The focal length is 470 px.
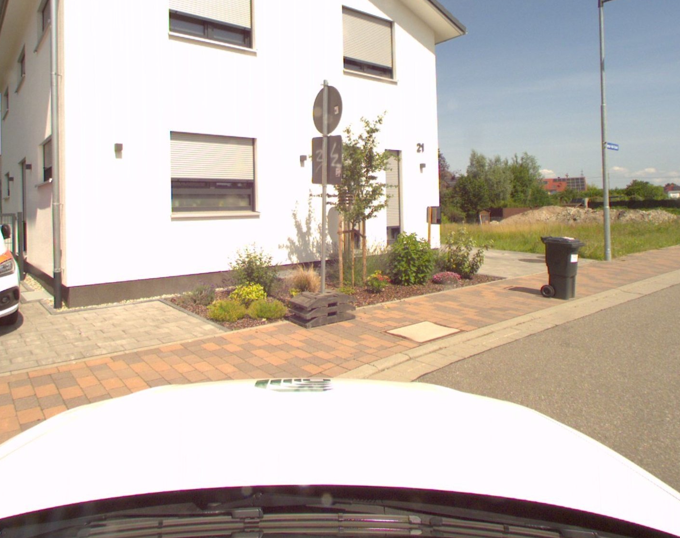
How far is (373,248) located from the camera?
9250mm

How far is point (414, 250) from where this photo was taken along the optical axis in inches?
335

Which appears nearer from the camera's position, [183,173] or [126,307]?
[126,307]

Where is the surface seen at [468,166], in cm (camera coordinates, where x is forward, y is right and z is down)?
(7489, 1983, -1614)

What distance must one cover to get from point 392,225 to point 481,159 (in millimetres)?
66910

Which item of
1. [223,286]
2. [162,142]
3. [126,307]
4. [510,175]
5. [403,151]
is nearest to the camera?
[126,307]

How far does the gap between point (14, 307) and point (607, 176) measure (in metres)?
12.7

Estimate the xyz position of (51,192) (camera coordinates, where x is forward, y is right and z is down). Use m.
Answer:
(7.22, -4.87, -1.24)

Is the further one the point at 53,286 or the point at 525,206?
the point at 525,206

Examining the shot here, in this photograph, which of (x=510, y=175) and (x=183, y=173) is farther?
(x=510, y=175)

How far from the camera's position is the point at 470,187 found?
5857 centimetres

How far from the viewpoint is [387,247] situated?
9215 millimetres

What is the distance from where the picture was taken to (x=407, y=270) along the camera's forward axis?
8574 mm

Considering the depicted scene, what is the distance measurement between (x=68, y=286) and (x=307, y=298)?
362 centimetres

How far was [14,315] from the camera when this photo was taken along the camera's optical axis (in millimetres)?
5382

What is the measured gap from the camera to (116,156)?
22.0ft

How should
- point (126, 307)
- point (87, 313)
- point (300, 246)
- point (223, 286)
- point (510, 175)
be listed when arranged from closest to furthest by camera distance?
point (87, 313)
point (126, 307)
point (223, 286)
point (300, 246)
point (510, 175)

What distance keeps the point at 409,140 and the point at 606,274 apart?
4.89m

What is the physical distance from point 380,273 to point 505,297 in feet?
6.45

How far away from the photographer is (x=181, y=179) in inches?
298

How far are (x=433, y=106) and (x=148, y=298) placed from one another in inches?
330

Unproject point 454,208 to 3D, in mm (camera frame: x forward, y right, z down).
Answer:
(57055, 13274, -7269)

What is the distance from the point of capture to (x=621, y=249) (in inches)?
562
